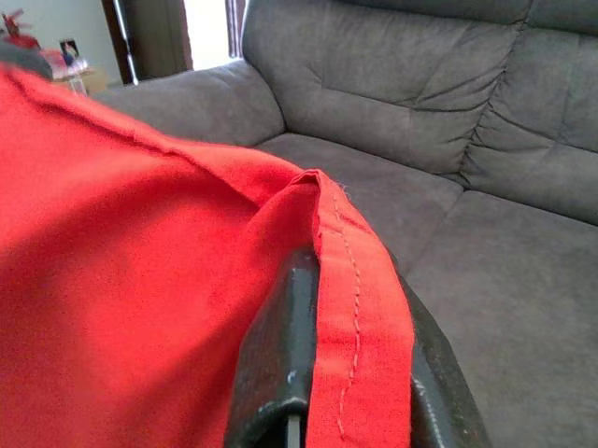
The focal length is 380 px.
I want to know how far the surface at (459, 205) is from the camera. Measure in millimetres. It's roughly 760 millimetres from the lens.
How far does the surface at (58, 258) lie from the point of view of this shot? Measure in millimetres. Around 101 millimetres.
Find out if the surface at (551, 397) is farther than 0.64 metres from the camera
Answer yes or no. no
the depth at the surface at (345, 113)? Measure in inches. It's 36.0 inches away.
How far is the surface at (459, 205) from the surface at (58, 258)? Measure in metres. It comes to 0.764 metres.
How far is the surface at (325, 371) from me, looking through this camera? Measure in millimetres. It's 57 millimetres away.
